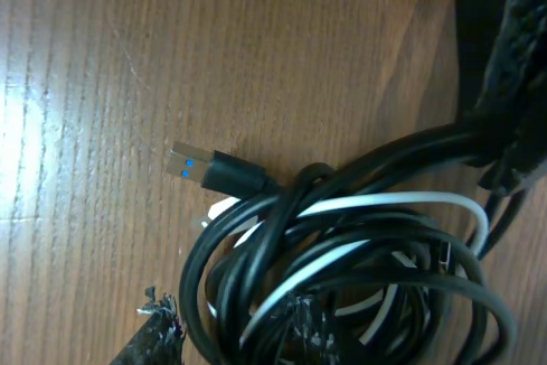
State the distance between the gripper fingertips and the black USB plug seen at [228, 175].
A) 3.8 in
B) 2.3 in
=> B
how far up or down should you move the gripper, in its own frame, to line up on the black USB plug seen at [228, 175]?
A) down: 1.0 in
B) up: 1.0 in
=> B
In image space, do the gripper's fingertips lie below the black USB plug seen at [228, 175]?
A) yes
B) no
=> A
